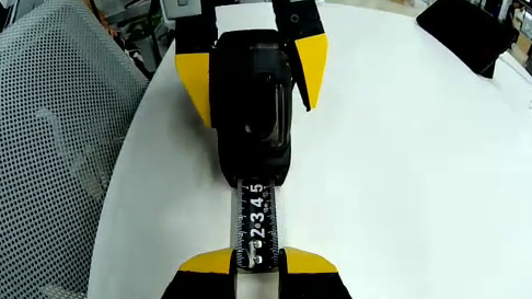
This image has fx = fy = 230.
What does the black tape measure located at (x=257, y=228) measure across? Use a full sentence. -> The span of the black tape measure located at (x=257, y=228) from edge to edge is 0.9 inches.
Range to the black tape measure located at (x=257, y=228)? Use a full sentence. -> The distance between the lens and the black tape measure located at (x=257, y=228) is 4.8 inches.
